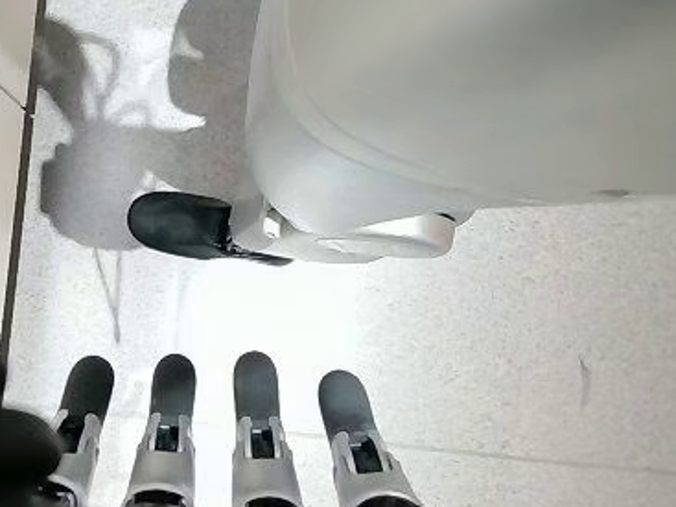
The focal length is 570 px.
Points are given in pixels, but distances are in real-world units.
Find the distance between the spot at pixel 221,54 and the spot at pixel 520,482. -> 556 mm
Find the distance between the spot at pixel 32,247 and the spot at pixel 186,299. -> 169 mm
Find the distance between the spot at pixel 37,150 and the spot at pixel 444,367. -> 488 mm
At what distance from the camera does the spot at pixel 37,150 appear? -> 546 mm
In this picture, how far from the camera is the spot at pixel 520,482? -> 696 mm
